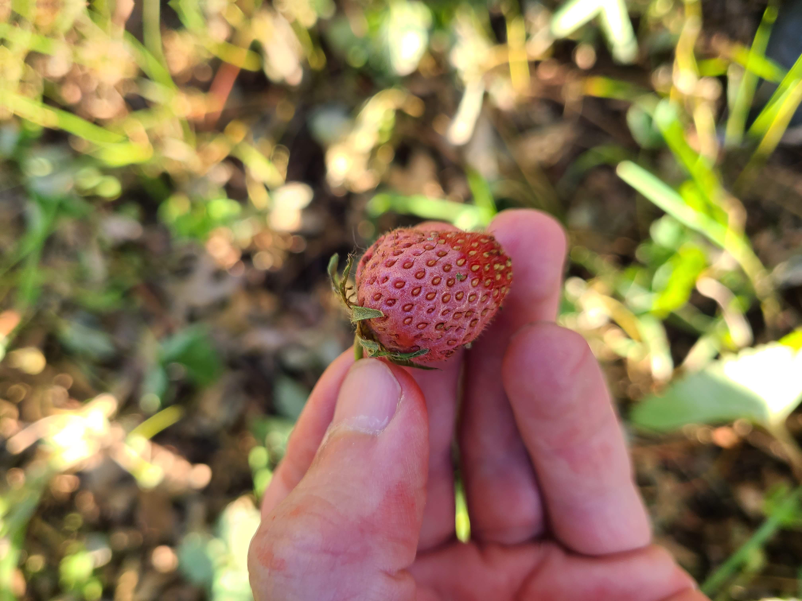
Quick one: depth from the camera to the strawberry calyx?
~87 millimeters
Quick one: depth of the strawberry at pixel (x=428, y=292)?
~90 millimeters
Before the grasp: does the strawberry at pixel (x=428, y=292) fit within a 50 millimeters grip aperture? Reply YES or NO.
YES
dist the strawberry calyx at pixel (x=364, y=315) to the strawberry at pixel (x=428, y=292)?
~11 millimeters
